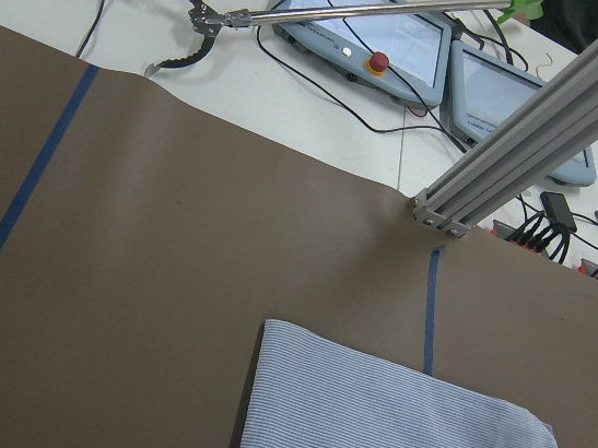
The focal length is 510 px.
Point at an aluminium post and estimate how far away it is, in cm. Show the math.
Position in the image: (528, 119)
Edge pixels: (521, 106), (568, 160)
Apparent size = √((568 − 521)² + (160 − 106)²) = 72 px
True size ≈ 6.6 cm
Depth = focal length × true size ÷ apparent size = 510 × 6.6 ÷ 72 = 46.8 cm
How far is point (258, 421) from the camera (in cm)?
40.7
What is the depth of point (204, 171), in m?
0.492
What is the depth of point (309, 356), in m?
0.446
